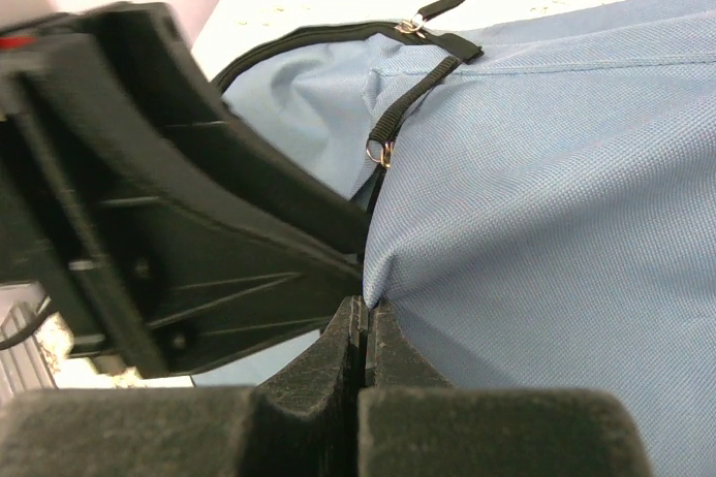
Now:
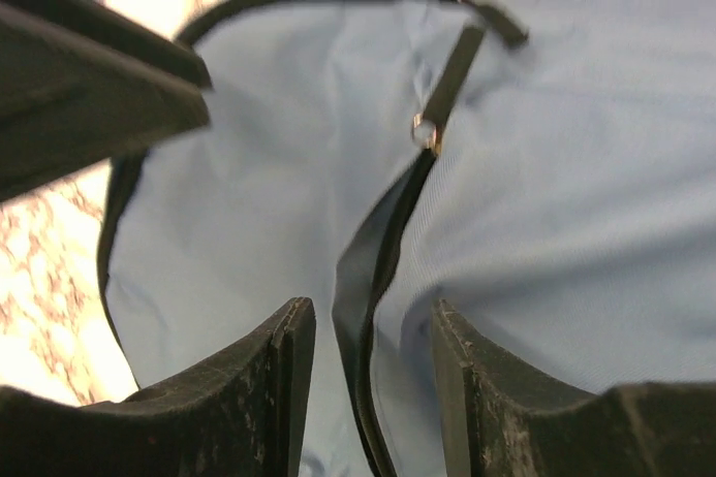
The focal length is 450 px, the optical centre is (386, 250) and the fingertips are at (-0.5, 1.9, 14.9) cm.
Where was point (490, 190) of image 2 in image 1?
[443, 170]
